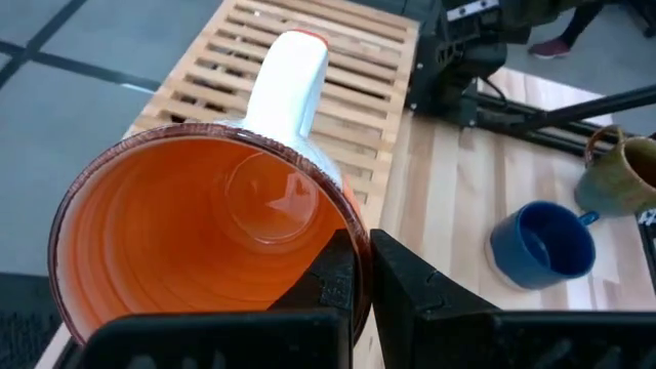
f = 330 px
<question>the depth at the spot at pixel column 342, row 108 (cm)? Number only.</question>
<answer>37.3</answer>
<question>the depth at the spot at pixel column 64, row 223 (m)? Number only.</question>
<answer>0.096</answer>
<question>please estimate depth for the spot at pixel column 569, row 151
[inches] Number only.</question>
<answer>24.4</answer>
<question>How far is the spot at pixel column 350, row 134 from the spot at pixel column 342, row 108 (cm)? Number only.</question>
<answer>3.7</answer>
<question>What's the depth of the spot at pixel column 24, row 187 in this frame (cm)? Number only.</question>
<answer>133.2</answer>
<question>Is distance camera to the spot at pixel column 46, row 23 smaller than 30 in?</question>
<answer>no</answer>
